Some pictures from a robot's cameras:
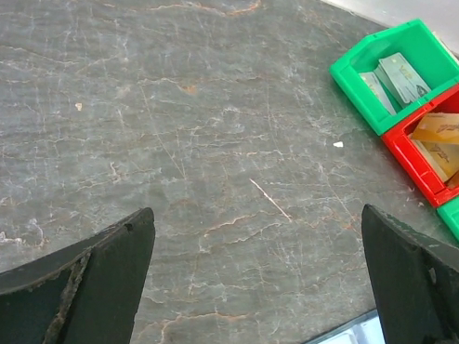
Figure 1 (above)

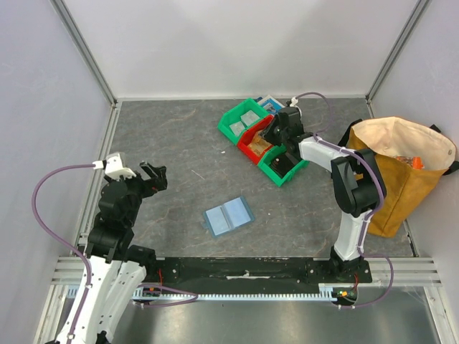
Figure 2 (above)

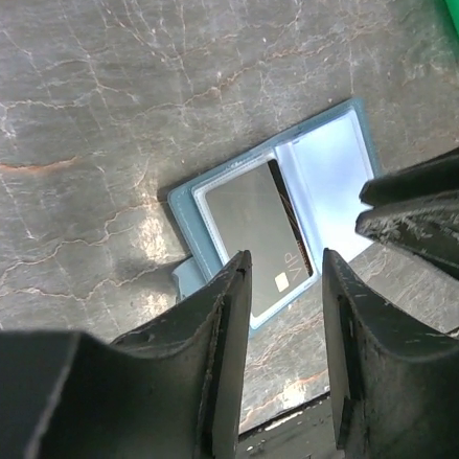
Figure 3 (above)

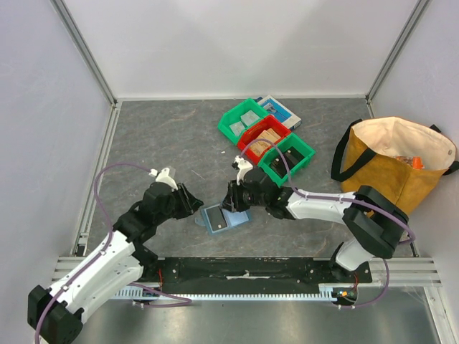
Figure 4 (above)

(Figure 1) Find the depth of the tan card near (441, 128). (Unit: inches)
20 in
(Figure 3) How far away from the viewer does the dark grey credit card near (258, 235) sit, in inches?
10 in
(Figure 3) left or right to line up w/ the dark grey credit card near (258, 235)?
left
